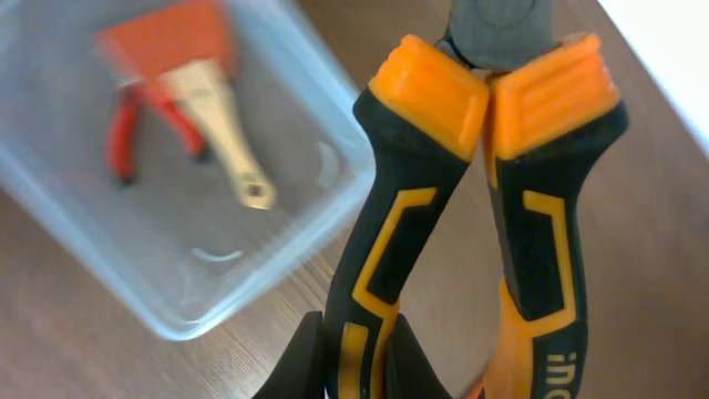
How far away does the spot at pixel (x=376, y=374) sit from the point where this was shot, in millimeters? Its depth is about 69 mm.
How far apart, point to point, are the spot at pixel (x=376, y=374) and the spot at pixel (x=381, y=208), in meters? Best guess: 0.032 m.
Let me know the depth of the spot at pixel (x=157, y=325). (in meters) 0.305 m from the camera.
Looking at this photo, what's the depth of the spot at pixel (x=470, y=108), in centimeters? About 6.1 cm.
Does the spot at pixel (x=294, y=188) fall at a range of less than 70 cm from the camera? yes
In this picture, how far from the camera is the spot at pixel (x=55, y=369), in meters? About 0.292 m from the camera.
